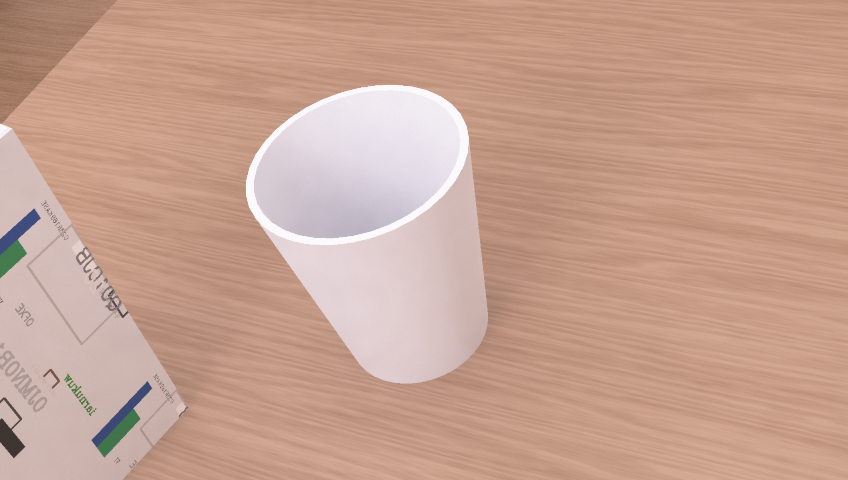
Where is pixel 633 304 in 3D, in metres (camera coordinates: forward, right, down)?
(0.480, 0.082, 0.025)

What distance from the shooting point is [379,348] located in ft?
1.509

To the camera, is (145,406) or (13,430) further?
(145,406)

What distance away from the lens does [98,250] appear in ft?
1.905

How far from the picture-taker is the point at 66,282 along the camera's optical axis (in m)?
0.428

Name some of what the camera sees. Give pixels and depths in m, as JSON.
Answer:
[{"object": "cup", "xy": [369, 183], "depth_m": 0.485}]

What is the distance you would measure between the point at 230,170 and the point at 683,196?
0.727ft

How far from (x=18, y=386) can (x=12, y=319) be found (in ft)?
0.086

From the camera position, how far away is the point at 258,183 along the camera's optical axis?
0.443 meters

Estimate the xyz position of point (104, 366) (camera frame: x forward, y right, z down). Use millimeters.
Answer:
(454, -119, 47)

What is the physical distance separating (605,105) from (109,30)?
1.031ft

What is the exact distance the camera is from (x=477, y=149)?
0.565 metres

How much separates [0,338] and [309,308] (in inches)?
5.64

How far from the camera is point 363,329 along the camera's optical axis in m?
0.450

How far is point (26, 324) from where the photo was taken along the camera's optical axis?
16.52 inches

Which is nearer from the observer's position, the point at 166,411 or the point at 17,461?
the point at 17,461

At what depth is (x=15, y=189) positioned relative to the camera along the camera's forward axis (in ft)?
1.311

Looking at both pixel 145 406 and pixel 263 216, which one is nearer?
pixel 263 216
